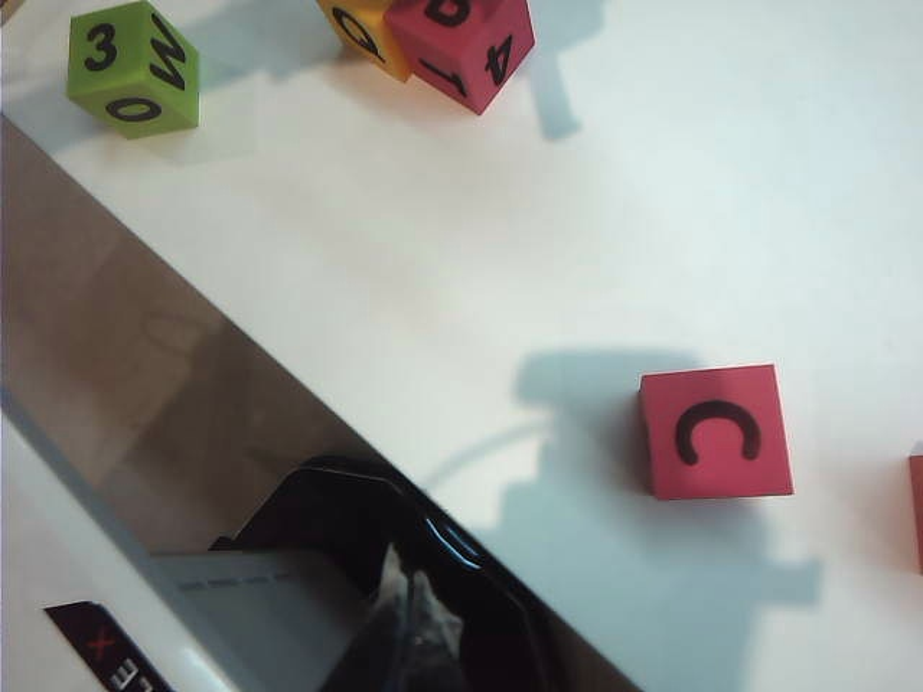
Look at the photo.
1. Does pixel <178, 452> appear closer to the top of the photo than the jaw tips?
yes
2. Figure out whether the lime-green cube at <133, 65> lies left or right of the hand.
left
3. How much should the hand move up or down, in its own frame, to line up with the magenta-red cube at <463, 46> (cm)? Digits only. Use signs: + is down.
-3.8
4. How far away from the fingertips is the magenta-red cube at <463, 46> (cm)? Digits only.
28.4
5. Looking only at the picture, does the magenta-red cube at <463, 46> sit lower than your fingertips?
no
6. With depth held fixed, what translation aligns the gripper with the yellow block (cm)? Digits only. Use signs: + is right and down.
[-4.5, -4.0]
